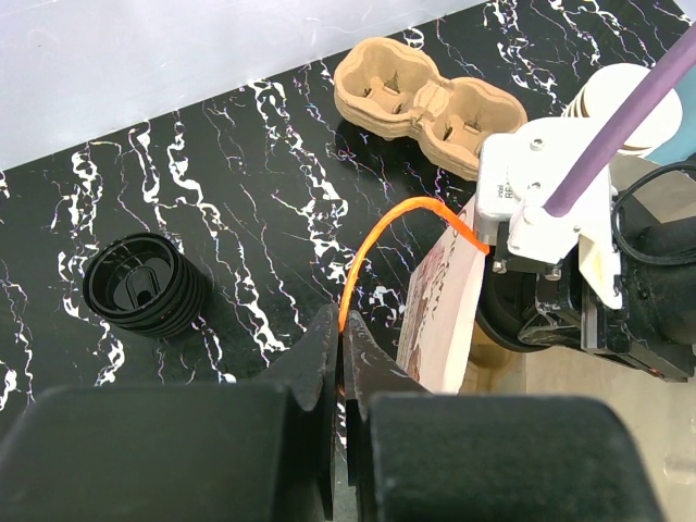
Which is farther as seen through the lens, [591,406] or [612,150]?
[612,150]

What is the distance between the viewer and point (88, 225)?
1.572 ft

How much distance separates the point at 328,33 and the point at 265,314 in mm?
352

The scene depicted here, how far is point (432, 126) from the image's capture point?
46.1cm

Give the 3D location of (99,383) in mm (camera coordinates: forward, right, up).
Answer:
(431, -257, -121)

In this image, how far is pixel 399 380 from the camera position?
0.275 feet

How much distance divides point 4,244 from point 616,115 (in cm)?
58.1

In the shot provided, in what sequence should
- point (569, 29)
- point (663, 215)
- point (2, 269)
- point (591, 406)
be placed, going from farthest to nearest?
point (569, 29) → point (2, 269) → point (663, 215) → point (591, 406)

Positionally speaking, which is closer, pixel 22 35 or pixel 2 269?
pixel 22 35

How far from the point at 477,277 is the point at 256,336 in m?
0.304

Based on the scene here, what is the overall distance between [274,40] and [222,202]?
0.201 metres

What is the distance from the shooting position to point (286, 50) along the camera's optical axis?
51.7 cm

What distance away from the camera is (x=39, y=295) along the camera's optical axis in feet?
1.492

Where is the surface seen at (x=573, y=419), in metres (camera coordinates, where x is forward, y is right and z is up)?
(0.033, 0.018, -0.012)

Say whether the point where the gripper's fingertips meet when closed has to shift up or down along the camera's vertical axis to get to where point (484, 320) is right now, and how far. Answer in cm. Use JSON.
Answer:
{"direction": "down", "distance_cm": 2.1}

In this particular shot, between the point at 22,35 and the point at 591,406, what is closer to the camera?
the point at 591,406

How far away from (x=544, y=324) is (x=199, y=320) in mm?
345

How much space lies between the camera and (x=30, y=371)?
0.432 m

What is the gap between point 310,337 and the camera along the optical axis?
11.1 centimetres

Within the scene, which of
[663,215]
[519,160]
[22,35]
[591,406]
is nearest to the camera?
[591,406]

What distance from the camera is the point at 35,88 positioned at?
41.9 centimetres

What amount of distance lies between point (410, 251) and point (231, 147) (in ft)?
0.821

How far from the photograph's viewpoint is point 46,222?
47.9cm

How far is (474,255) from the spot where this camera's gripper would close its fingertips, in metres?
0.087

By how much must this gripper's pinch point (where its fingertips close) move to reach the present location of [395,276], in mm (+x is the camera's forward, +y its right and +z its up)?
(324, 53, 6)

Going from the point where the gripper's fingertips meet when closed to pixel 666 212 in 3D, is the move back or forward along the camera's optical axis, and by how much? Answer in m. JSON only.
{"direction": "forward", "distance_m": 0.089}

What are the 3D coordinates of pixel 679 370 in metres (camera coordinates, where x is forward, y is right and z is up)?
(0.196, 0.154, -0.049)
